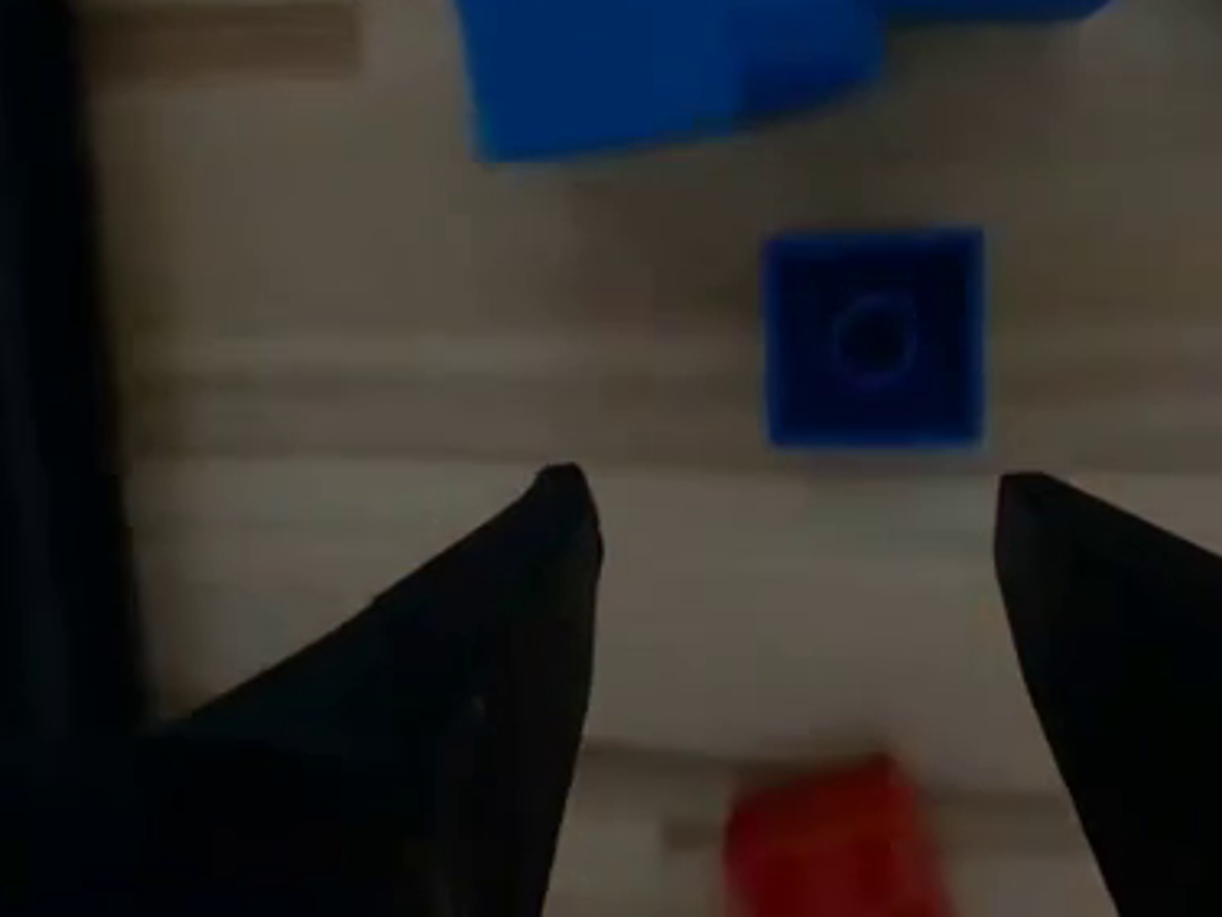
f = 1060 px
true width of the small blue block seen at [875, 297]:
0.03 m
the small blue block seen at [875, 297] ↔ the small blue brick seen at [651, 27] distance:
0.05 m
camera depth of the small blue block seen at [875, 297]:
0.15 m
